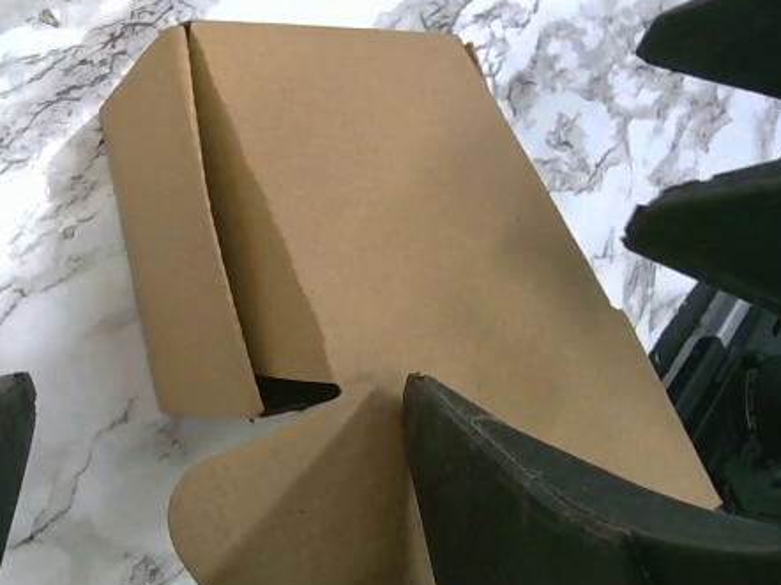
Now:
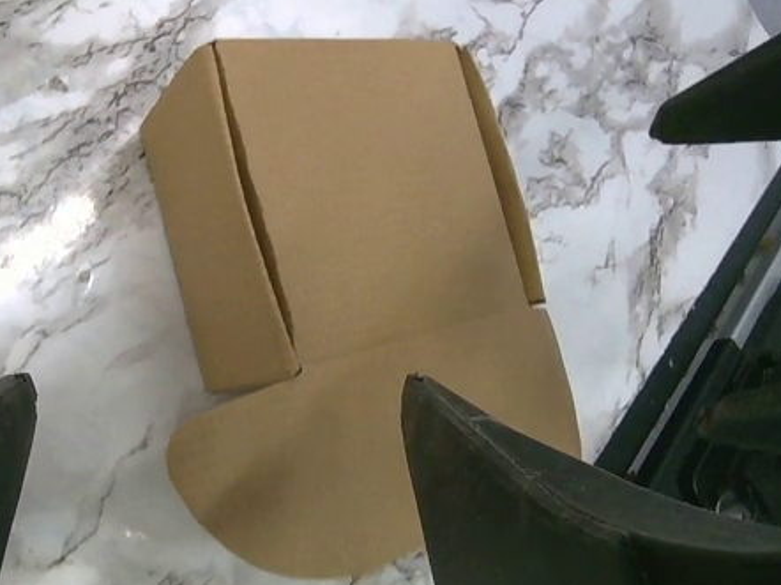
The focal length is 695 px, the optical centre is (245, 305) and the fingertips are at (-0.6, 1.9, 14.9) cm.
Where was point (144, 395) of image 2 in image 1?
[127, 365]
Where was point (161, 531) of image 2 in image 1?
[140, 513]
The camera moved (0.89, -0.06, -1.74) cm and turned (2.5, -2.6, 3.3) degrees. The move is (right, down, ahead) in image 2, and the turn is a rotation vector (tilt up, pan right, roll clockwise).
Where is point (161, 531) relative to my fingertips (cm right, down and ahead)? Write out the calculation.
Same point in image 1: (140, 513)
Lens distortion: small
Without the rotation = (140, 513) rotated by (-2.5, 2.6, -3.3) degrees = (184, 550)
Shift in x = 184 - 161 = 23 px
Pixels from centre = 184 - 245 = -61 px
Depth = (focal length × move right - pixels from centre × move ahead) / shift = (695 × 0.89 - (-61) × (-1.74)) / 23 = (618.55 - 106.14) / 23 = 512.41 / 23 = 22.3 cm
Right of the camera = (x - centre x) × depth / focal length = (161 - 245) × 22.3 / 695 = -2.7 cm
Down from the camera = (y - centre y) × depth / focal length = (531 - 305) × 22.3 / 695 = 7.3 cm
Offset = (right, down, depth) - fingertips = (-2.7, 7.3, 22.3) - (-0.6, 1.9, 14.9) = (-2.1, 5.4, 7.4) cm
Between the fingers? no
